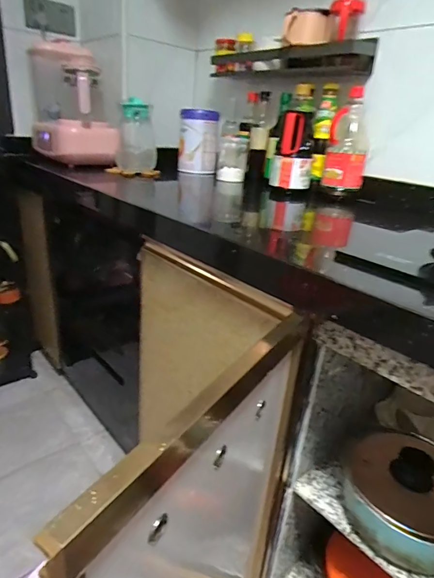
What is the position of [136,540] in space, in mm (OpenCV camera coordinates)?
(-166, 517, 797)

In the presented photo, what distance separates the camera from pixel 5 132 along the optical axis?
1319 mm

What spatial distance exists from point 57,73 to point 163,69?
0.346m

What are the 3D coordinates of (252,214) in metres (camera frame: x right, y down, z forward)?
(0.116, -0.241, 1.260)

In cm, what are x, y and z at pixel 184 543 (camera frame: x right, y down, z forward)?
(-6.9, 54.4, 82.8)

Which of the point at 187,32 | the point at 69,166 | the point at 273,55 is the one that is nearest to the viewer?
the point at 273,55

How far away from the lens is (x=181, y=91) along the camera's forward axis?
1407mm

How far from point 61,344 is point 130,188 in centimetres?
68.4

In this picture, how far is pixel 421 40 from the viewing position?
863 mm

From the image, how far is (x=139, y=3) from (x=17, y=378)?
1369 millimetres

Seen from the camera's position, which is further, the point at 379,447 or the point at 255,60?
the point at 255,60

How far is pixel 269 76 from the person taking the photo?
1096 mm

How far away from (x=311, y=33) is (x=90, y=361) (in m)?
1.354

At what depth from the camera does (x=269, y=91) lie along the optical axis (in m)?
1.115

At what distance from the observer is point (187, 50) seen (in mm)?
1366

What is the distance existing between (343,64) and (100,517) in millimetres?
1078

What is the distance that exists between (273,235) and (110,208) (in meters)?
0.817

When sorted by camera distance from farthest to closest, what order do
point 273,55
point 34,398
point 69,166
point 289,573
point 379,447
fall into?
point 34,398 > point 69,166 > point 273,55 > point 289,573 > point 379,447

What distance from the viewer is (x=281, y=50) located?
39.74 inches

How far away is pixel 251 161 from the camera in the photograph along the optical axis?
46.54 inches

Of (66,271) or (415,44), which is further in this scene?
(66,271)

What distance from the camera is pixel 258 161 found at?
1.182 m
